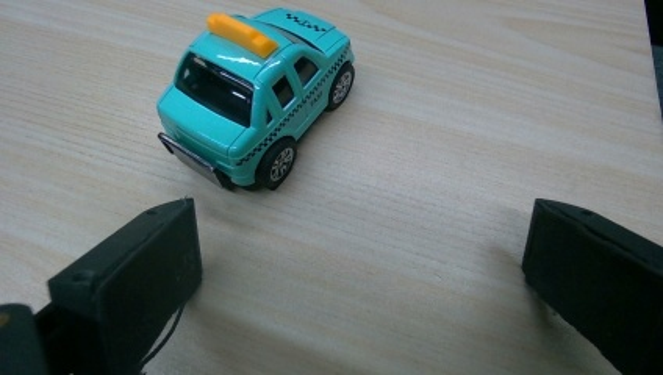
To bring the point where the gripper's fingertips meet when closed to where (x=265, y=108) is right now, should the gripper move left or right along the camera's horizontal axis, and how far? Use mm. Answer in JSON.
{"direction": "left", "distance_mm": 26}

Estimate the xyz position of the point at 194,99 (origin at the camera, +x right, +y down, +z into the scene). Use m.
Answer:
(-0.038, -0.025, 0.094)

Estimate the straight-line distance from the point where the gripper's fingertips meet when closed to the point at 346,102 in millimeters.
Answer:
41

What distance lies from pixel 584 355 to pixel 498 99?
3.39 inches

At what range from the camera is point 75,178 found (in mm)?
112

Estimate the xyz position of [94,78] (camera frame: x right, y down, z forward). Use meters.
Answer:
(-0.093, -0.043, 0.133)

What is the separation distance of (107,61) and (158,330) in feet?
0.396

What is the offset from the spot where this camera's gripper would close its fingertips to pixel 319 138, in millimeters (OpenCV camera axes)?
(-13, -24, 7)

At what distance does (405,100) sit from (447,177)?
0.112 feet

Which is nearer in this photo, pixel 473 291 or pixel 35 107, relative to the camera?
pixel 473 291

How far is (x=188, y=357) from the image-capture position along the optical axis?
0.088 meters

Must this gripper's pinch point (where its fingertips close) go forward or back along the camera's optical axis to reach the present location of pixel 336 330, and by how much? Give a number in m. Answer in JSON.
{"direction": "back", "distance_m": 0.022}

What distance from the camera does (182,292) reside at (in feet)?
0.243

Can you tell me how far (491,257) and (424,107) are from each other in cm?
5.8

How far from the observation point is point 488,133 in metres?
0.119

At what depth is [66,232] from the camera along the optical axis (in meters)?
0.104

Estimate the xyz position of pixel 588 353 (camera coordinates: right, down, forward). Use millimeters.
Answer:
(67, 43, 87)

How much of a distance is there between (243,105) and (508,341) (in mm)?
94

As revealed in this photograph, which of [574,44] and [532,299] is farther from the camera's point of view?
[574,44]

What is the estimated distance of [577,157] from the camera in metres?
0.115

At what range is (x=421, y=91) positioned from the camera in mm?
128

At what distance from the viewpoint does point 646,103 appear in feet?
0.411

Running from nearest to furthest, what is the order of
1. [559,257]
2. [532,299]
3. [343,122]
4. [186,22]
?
1. [559,257]
2. [532,299]
3. [343,122]
4. [186,22]

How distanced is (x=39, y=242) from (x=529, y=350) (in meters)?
0.143

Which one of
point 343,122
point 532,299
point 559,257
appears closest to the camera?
point 559,257

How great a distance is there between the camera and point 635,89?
0.128 meters

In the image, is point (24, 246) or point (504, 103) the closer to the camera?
point (24, 246)
